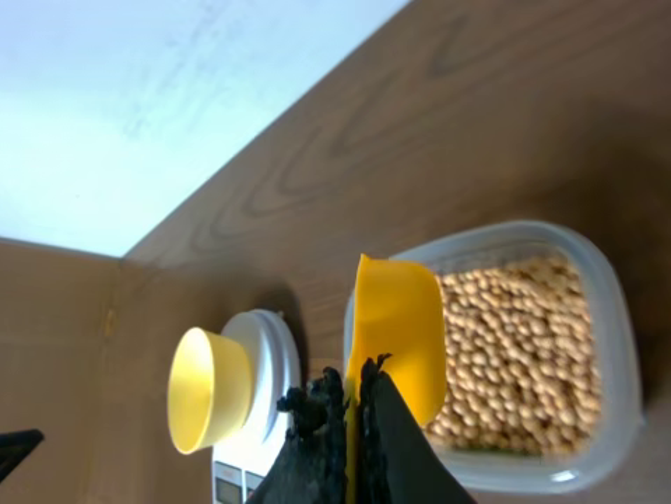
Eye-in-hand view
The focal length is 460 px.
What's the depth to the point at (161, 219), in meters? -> Looking through the camera, the point at (161, 219) is about 0.949 meters away.
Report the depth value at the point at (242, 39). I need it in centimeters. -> From the viewpoint of this photo, the point at (242, 39) is 47.4 centimeters away.
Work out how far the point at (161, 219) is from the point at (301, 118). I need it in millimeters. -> The Euclidean distance from the point at (161, 219) to the point at (301, 118) measures 519 millimeters.
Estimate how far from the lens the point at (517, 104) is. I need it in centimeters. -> The point at (517, 104) has a depth from the camera of 31.0 centimeters.
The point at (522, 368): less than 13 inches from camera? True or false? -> true
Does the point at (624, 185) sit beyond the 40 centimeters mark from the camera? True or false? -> false
